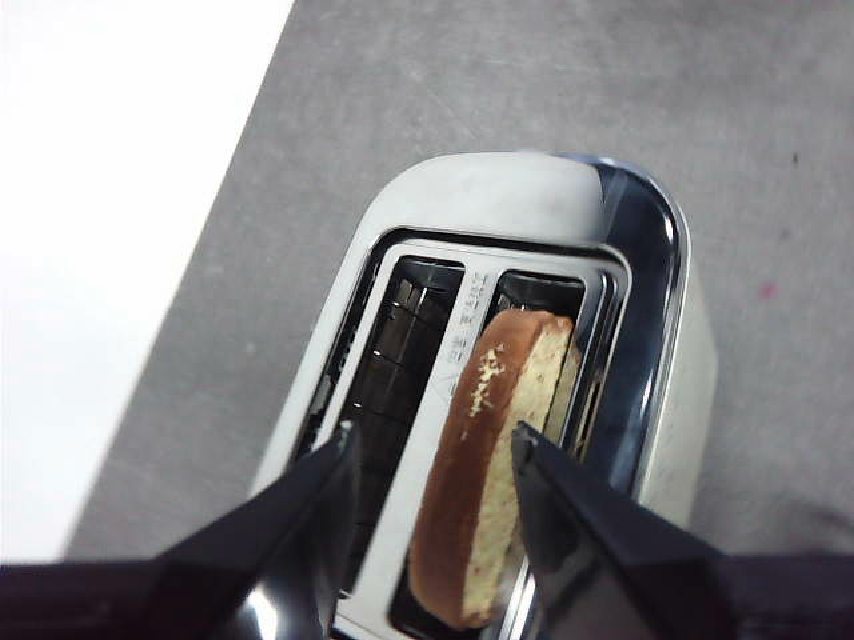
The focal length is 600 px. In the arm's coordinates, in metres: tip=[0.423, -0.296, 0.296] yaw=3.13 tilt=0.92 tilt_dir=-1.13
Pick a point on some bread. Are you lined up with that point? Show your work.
Bread: at (497, 454)
Where the gripper would land if lowered vertically: (682, 543)
Offset right in the image ≈ -0.008 m
Offset up in the image ≈ 0.008 m
Image right, in the arm's axes = (cos(yaw), sin(yaw)) = (cos(3.13), sin(3.13)) = (-1.000, 0.012)
Image up, in the arm's axes = (-sin(yaw), cos(yaw)) = (-0.012, -1.000)
Move = offset right × image right + offset up × image up = -0.008 × (-1.000, 0.012) + 0.008 × (-0.012, -1.000) = (0.008, -0.008) m
New position = tip + move = (0.423, -0.296) + (0.008, -0.008) = (0.431, -0.304) m
Length of the move = √(0.008² + (-0.008)²) = 0.011 m
Lined up (within 0.02 m)? 0.011 < 0.02, so yes
